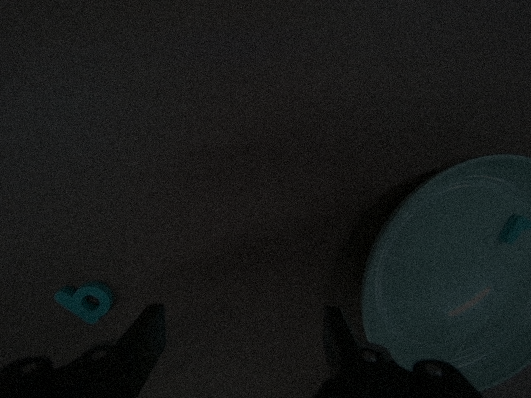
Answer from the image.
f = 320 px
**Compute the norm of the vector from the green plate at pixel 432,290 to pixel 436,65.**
approx. 6.9in

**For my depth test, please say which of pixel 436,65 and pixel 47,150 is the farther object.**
pixel 436,65

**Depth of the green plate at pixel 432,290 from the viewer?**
approx. 10.3in

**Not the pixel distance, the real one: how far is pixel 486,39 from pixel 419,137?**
approx. 3.3in

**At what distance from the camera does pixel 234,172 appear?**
approx. 8.6in

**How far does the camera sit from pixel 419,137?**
approx. 9.3in

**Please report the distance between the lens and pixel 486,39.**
approx. 9.1in

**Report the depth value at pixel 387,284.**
approx. 9.8in

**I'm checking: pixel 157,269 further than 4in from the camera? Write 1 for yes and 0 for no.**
1

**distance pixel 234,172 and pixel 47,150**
approx. 4.5in

